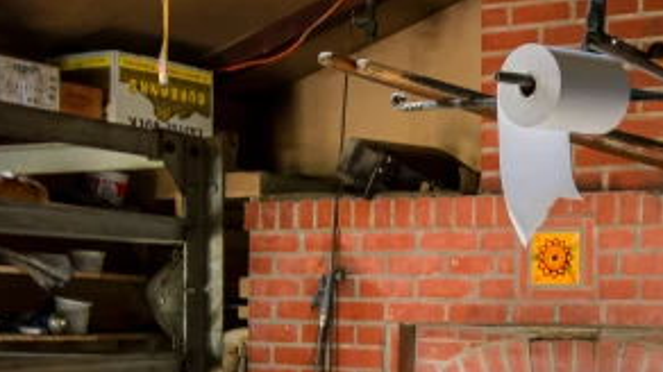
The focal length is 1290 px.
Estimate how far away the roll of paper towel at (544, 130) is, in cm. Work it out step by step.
Opposite edges: (527, 45), (527, 245)
Actual span ≈ 29.4 cm
Apparent span = 245 − 45 = 200 px
Distance = focal length × actual span / apparent span = 1290 × 29.4 / 200 = 189.6 cm
